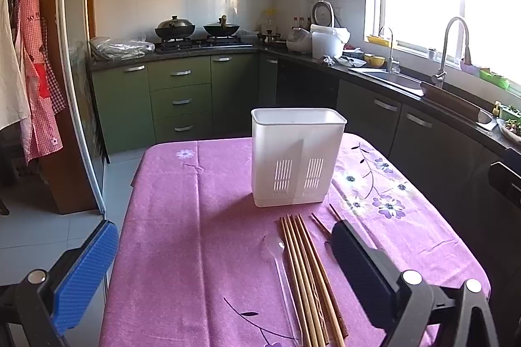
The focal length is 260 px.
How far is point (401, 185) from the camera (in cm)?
46.1
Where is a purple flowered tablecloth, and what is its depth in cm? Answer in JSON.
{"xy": [193, 254], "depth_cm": 34.7}
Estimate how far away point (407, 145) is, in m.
0.869
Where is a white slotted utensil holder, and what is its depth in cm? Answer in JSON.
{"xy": [297, 156], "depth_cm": 38.2}
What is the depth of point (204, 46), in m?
1.886
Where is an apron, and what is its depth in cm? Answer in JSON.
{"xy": [37, 86], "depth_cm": 92.0}
